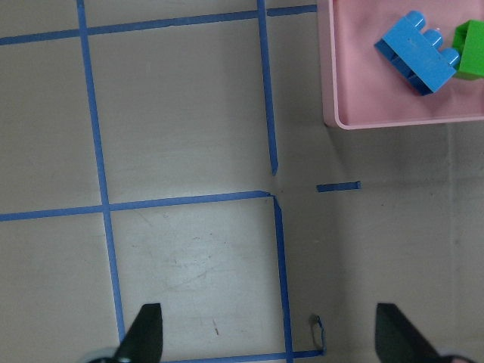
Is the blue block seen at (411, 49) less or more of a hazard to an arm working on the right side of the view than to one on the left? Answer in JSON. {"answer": "more"}
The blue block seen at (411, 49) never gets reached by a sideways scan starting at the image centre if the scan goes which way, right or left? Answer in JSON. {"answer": "left"}
